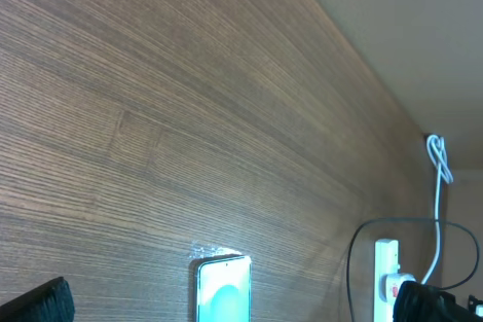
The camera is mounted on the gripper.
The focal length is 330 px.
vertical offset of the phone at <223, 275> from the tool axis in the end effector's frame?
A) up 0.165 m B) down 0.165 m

B

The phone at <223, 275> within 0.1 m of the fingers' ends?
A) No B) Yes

A

